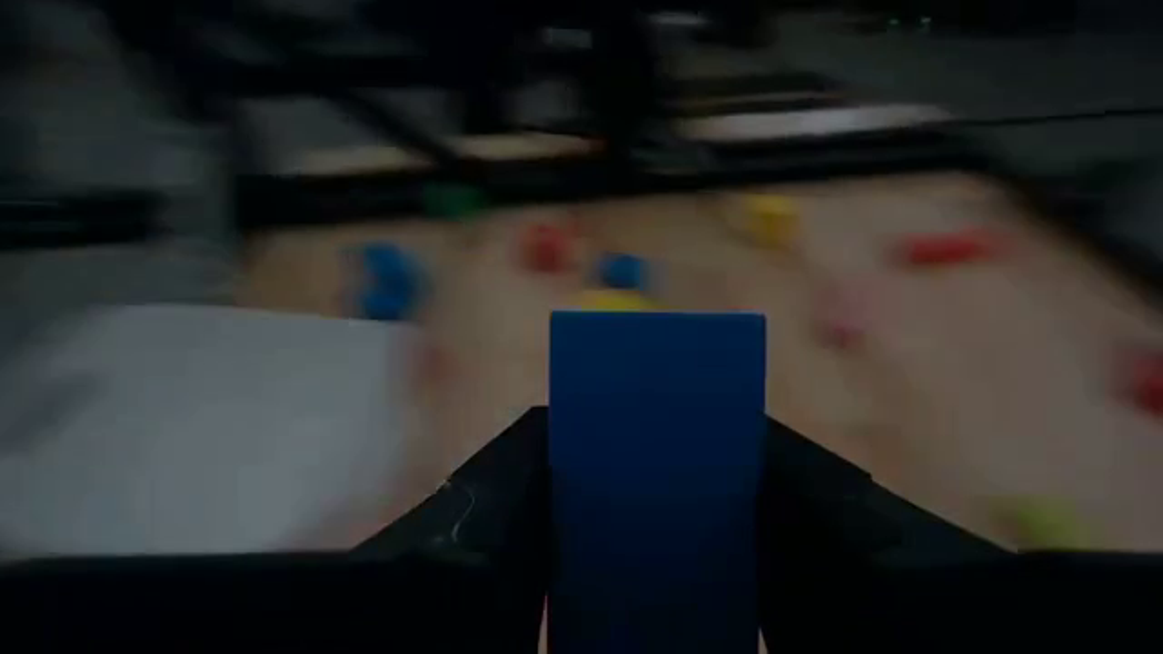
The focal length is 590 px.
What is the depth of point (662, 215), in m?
0.555
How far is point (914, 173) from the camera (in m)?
0.601
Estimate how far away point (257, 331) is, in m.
0.330
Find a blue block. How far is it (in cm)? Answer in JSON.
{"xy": [656, 373], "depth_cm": 8.5}
